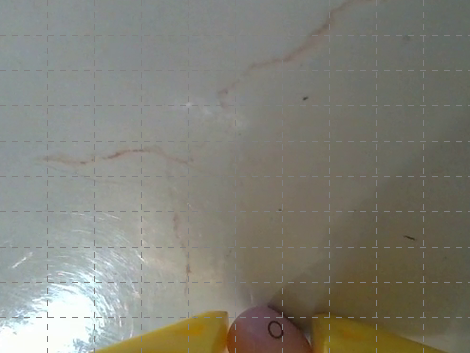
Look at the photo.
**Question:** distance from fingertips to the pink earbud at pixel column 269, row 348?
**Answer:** 0.3 inches

